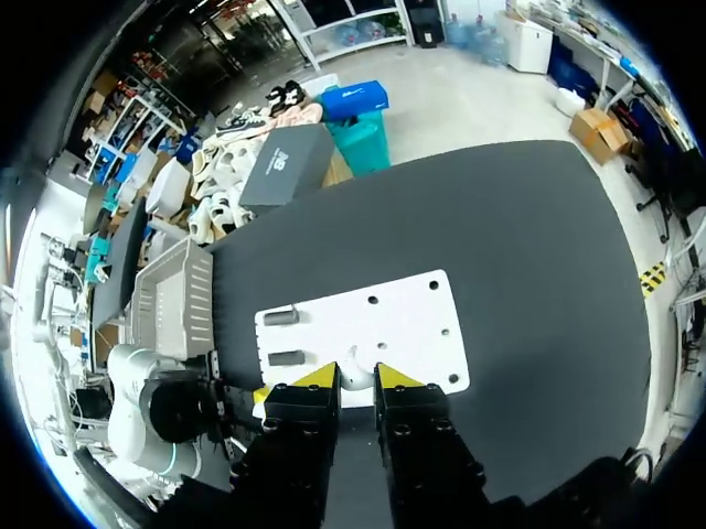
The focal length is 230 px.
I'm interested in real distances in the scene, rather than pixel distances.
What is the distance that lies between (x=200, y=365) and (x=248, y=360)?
158 mm

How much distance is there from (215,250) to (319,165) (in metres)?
0.416

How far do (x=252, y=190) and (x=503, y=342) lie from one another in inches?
28.44

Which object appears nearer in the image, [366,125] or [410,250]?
[410,250]

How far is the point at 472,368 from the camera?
0.251 metres

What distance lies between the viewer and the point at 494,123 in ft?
3.685

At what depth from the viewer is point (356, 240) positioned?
0.339 meters

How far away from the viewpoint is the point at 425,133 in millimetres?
1242

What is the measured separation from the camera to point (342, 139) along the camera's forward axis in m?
1.009

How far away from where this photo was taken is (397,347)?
279 mm

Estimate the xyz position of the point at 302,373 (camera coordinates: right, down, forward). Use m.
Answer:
(-0.079, 0.138, 0.307)

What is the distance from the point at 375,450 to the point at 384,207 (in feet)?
1.169

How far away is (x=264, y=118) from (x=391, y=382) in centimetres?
115.1

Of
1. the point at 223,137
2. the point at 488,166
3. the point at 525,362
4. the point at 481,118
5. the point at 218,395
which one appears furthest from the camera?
the point at 481,118

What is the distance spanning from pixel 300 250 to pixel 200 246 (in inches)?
28.38

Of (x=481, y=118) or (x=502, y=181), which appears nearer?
(x=502, y=181)

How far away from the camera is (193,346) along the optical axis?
1.081 feet

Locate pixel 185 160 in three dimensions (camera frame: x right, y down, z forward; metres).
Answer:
(-2.249, -1.527, 2.139)

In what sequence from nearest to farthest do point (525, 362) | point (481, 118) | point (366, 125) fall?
1. point (525, 362)
2. point (366, 125)
3. point (481, 118)

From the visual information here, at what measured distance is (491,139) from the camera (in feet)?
3.633

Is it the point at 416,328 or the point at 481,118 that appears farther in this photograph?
the point at 481,118

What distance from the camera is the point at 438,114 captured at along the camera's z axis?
1259 millimetres

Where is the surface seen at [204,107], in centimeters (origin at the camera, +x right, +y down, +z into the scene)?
(-241.5, -267.6, 232.1)
